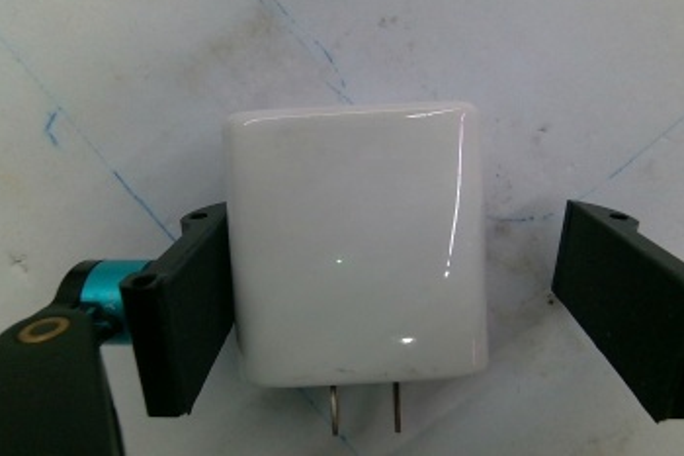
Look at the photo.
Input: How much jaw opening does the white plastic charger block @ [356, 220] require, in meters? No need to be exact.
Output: ~0.04 meters
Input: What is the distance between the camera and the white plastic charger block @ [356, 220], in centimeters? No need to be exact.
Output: ~7 centimeters
